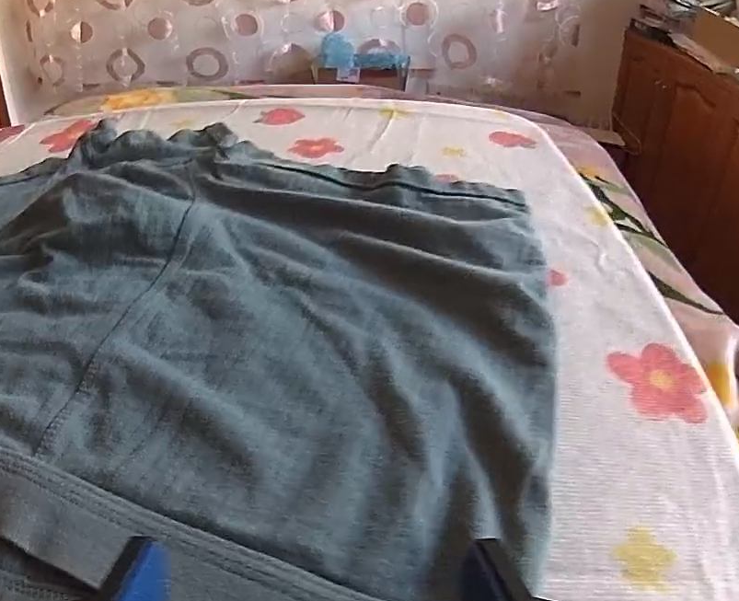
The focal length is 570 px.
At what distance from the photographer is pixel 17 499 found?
14.2cm

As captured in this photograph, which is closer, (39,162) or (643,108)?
(39,162)

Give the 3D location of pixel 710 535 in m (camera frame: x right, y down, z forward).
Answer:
(0.113, 0.069, 0.153)

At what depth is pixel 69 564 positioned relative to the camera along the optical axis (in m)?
0.13

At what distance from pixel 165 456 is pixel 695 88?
5.930 ft

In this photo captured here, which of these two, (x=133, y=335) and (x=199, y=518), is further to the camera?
(x=133, y=335)

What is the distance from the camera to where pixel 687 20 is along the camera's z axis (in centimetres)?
152.4

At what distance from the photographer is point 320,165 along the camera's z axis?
326 millimetres

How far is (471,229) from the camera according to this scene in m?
0.27

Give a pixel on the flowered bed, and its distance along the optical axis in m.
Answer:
(640,292), 0.262 m

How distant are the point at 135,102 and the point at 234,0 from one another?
0.76 meters

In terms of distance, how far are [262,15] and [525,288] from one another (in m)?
1.97

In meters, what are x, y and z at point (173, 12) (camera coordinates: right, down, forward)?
(-0.669, -1.083, 1.844)

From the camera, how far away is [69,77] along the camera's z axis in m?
1.96

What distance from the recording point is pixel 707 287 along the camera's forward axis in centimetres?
143.7

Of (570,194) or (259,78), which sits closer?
(570,194)

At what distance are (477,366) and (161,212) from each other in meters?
0.16

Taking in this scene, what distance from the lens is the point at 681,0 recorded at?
1518 millimetres
